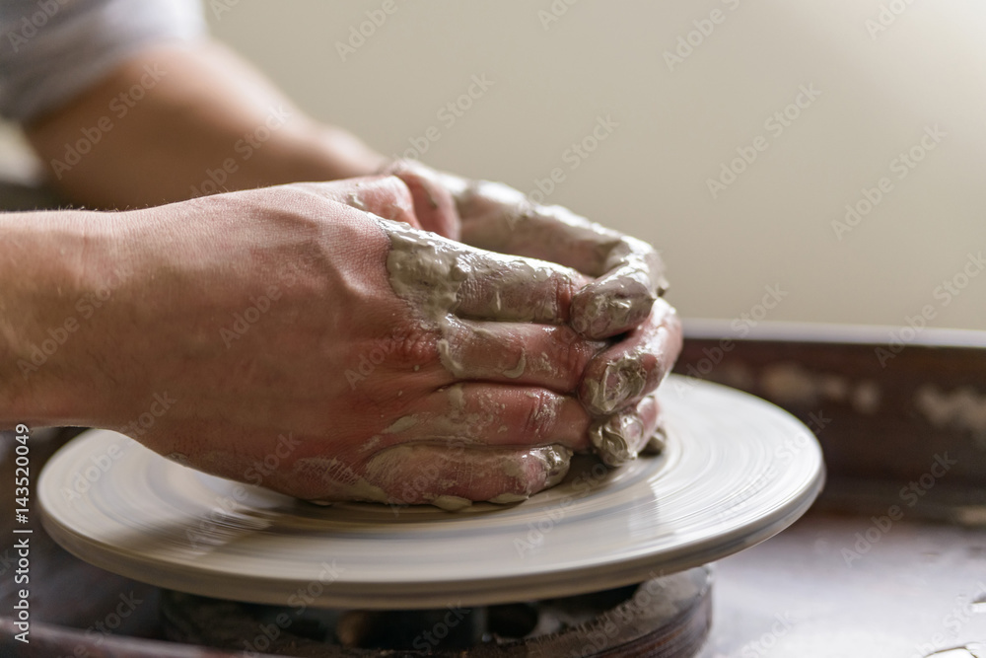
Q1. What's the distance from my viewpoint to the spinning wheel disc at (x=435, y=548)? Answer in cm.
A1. 39.3

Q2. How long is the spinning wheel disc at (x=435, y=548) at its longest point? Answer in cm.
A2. 26.0

